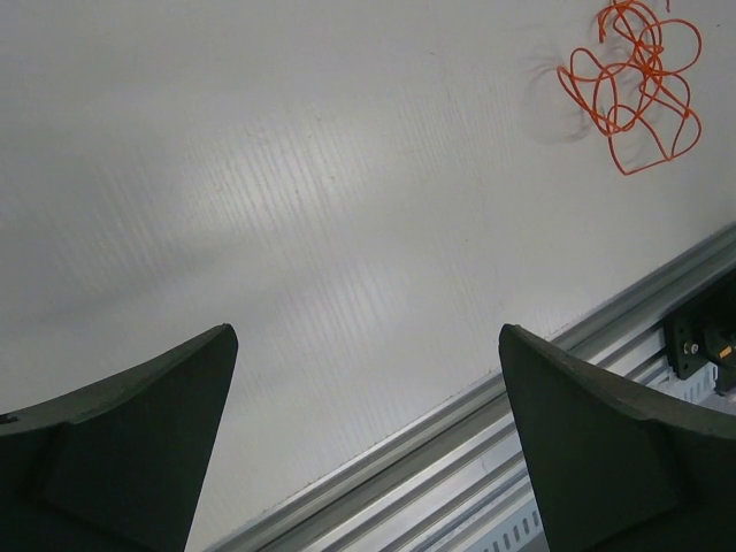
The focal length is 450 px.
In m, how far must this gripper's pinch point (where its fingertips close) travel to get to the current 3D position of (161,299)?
0.14

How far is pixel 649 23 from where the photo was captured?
345 mm

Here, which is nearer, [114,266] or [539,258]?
[114,266]

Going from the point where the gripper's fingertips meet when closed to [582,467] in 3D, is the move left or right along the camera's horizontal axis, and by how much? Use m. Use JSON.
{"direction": "right", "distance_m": 0.048}

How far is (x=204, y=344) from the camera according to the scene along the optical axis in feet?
0.41

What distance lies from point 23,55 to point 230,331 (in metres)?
0.17

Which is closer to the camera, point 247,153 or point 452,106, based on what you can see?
point 247,153

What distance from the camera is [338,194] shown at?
27.1cm

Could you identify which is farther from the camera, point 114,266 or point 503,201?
point 503,201

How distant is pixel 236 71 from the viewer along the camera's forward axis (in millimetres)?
238

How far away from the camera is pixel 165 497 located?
10.1 cm

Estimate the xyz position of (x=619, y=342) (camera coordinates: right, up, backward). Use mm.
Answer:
(237, -47, -395)

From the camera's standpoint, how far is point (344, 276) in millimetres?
281

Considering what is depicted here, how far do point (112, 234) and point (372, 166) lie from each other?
14.9 cm

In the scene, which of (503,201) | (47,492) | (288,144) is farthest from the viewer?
(503,201)

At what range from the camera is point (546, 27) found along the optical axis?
308mm

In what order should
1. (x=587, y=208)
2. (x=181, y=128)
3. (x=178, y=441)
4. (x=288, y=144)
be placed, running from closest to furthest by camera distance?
(x=178, y=441) → (x=181, y=128) → (x=288, y=144) → (x=587, y=208)

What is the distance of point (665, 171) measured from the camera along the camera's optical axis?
382mm

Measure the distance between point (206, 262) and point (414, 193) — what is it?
136 mm

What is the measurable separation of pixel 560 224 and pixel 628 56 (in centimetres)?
14.5

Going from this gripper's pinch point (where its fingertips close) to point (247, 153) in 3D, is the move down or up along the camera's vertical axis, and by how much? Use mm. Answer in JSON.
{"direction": "up", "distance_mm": 92}

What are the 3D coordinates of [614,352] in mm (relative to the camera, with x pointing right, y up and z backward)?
(232, -56, -395)

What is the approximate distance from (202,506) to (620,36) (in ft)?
1.47

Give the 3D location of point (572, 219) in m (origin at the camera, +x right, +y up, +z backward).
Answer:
(0.170, 0.055, -0.347)

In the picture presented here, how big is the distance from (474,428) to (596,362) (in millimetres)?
134

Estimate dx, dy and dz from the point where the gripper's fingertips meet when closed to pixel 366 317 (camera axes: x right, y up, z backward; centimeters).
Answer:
(0.8, -0.2, -14.3)

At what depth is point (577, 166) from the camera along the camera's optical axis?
0.34 metres
